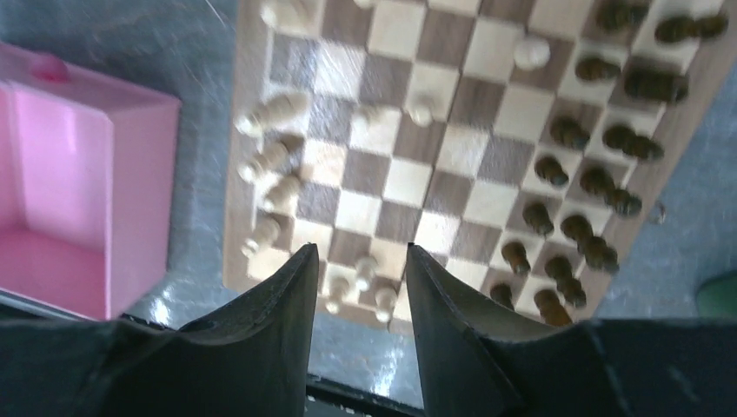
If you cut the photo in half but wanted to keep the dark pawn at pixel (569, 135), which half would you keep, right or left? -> right
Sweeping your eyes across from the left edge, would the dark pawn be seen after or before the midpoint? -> after
